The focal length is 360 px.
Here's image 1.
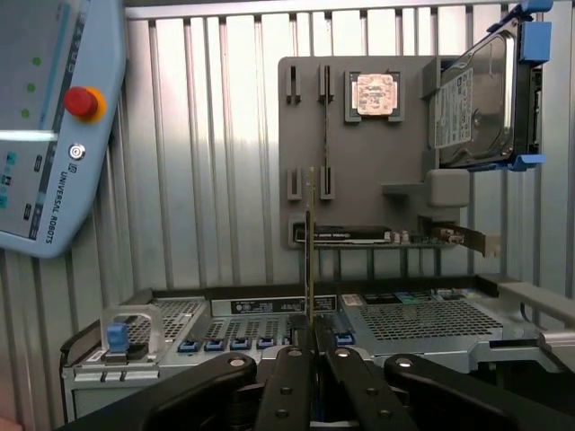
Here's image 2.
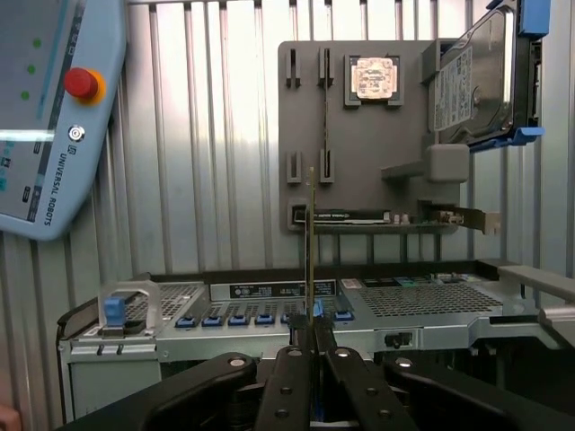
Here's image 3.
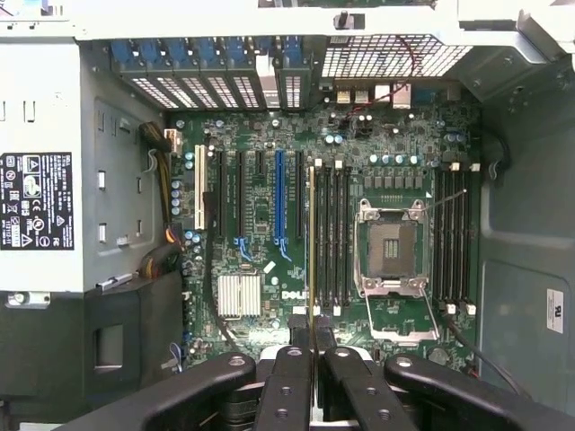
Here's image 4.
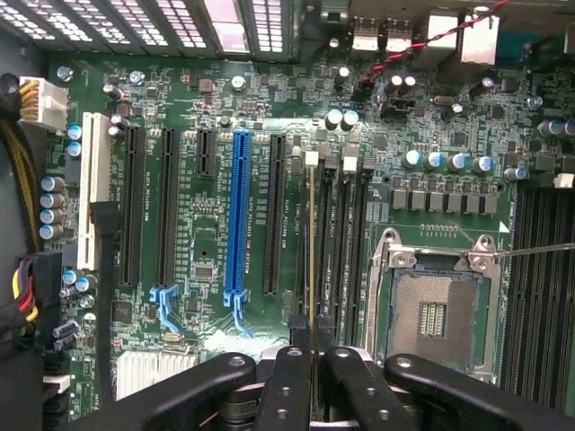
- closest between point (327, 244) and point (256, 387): Point (256, 387).
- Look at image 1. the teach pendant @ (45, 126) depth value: 0.371 m.
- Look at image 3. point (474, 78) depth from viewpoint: 0.293 m.
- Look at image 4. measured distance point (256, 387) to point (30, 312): 0.135 m.
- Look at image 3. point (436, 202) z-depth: 0.364 m.
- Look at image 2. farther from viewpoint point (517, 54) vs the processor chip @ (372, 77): The processor chip @ (372, 77).
